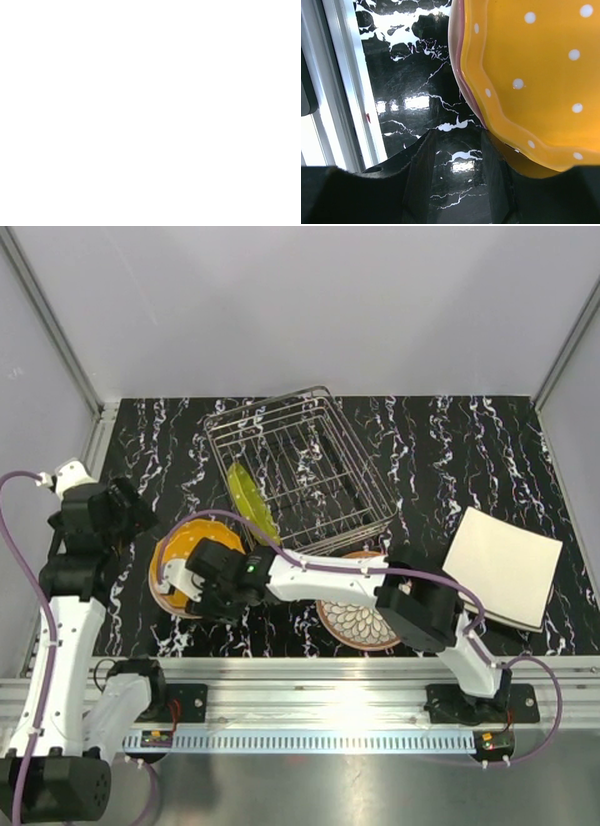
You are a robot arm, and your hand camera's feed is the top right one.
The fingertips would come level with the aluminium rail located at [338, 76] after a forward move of 6.4 centimeters.
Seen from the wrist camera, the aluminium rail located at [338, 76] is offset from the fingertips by 11.9 centimeters left.
